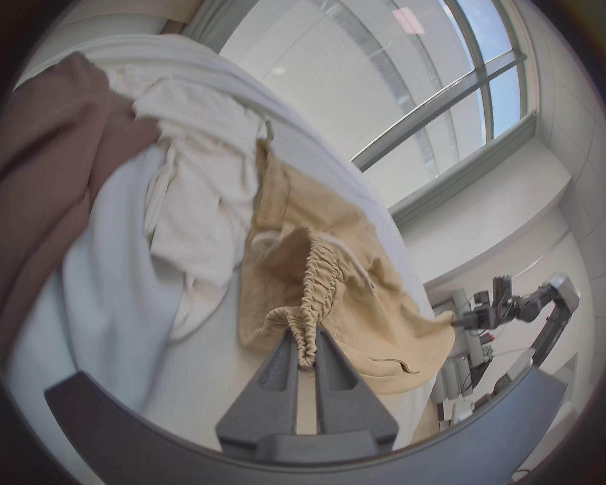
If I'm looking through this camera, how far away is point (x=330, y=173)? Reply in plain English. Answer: Point (x=330, y=173) has a depth from the camera of 48.3cm.
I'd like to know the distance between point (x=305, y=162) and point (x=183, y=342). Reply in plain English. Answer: distance from point (x=305, y=162) to point (x=183, y=342) is roughly 40.0cm
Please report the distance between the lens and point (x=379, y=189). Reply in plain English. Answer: Point (x=379, y=189) sits 155.3cm from the camera.
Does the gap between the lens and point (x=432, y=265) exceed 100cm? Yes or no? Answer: yes
